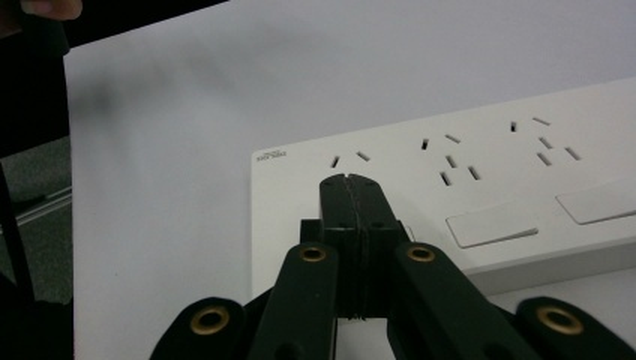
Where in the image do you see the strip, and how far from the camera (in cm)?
(480, 170), 13.9 cm

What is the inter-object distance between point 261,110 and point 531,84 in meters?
0.182

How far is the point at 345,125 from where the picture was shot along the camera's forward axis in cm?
21.0

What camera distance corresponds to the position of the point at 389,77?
0.790 ft

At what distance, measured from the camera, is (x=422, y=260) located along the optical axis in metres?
0.069

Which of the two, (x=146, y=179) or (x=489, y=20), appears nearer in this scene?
(x=146, y=179)

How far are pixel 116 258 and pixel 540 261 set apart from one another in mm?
186

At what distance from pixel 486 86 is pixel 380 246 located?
0.621 ft

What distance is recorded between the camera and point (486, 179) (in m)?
0.136

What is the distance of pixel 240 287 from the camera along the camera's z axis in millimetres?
144

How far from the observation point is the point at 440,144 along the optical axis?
153mm

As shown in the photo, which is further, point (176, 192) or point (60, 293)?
point (60, 293)

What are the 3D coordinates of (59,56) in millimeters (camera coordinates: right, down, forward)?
(-199, -95, 249)

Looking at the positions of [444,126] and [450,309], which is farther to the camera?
[444,126]

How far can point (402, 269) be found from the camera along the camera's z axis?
0.220 feet

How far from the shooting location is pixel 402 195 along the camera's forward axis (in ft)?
0.446

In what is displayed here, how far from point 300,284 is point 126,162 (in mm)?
196

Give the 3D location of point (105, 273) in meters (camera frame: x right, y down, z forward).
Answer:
(-0.103, 0.046, 0.158)
